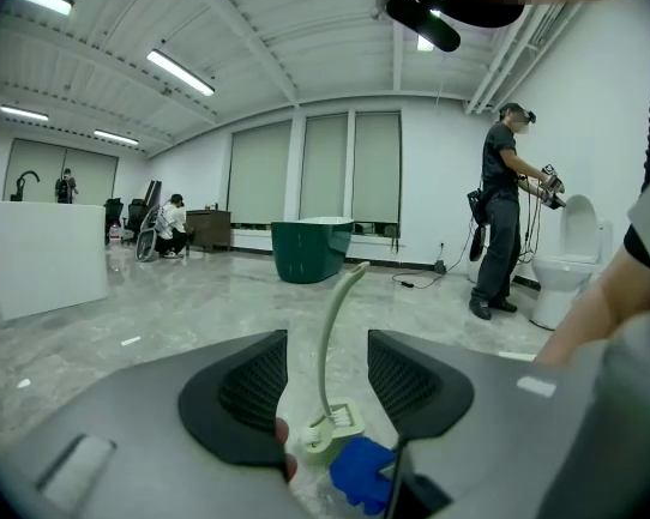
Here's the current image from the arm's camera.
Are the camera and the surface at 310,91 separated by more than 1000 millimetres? Yes.
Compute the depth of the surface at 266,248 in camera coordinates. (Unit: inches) ~120.0 inches.
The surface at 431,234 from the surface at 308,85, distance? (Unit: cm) ~306.2 centimetres.
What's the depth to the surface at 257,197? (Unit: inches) ~124.0 inches.
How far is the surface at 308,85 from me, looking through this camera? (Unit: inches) ~86.0 inches.
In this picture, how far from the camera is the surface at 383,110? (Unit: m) ~2.338 metres.
